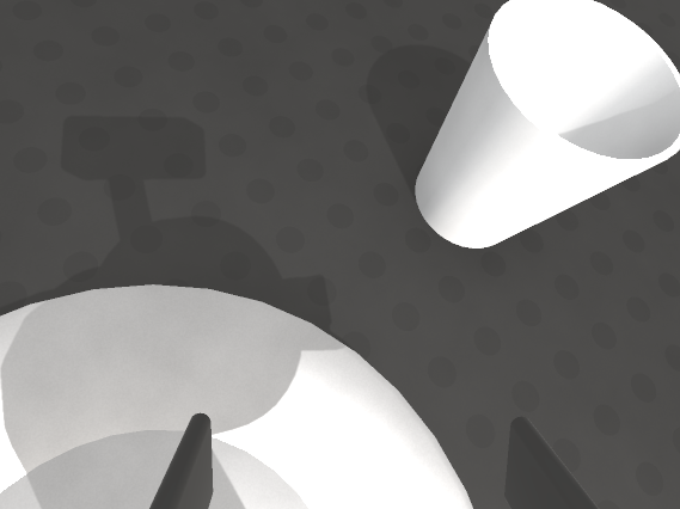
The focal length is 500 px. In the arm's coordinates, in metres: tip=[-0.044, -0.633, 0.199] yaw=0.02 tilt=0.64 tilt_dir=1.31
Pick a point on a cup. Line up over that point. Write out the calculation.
Cup: pixel (568, 90)
Where the gripper would land, going straight down: (285, 463)
Offset right in the image ≈ 0.121 m
Offset up in the image ≈ 0.164 m
Image right, in the arm's axes = (cos(yaw), sin(yaw)) = (cos(0.02), sin(0.02)) = (1.000, 0.020)
Image up, in the arm's axes = (-sin(yaw), cos(yaw)) = (-0.020, 1.000)
Move = offset right * image right + offset up * image up = 0.121 * (1.000, 0.020) + 0.164 * (-0.020, 1.000) = (0.118, 0.166) m
New position = tip + move = (-0.044, -0.633) + (0.118, 0.166) = (0.074, -0.467) m
Length of the move = sqrt(0.118^2 + 0.166^2) = 0.204 m
Lined up already (within 0.02 m)? 0.204 >= 0.02, so no
